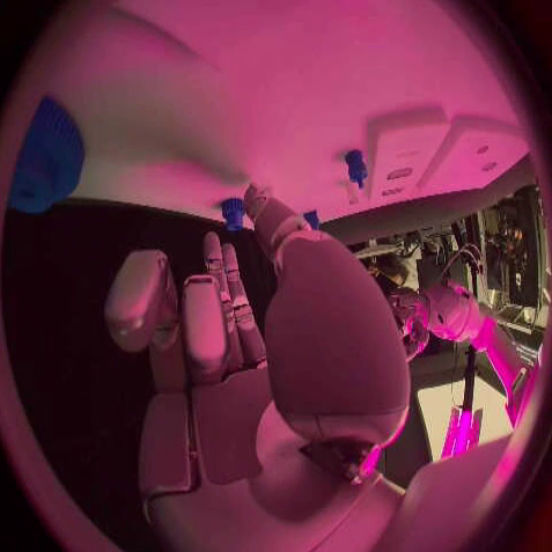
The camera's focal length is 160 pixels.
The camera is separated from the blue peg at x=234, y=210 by 133 millimetres.
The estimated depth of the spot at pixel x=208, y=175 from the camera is 94 millimetres.
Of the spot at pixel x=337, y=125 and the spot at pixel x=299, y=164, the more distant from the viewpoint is the spot at pixel x=299, y=164.
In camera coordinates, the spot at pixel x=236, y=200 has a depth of 133 millimetres.
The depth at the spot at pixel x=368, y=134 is 74 millimetres.
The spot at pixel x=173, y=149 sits 63 millimetres from the camera.
